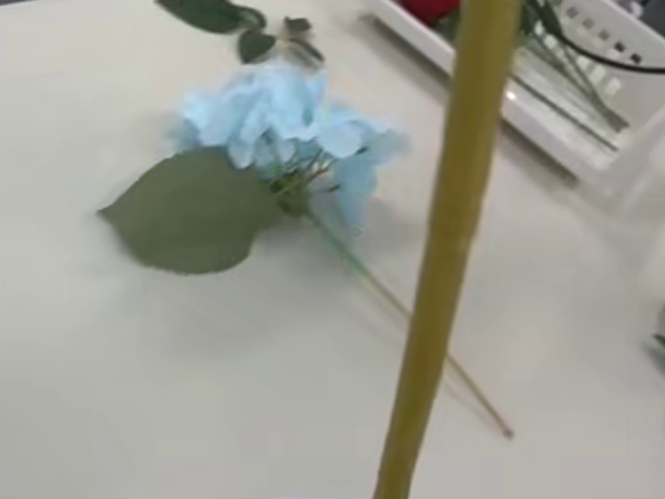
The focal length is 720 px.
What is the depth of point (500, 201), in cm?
64.8
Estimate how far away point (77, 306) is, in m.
0.38
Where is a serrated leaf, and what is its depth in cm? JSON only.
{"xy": [194, 212], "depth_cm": 43.8}
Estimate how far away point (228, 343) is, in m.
0.41
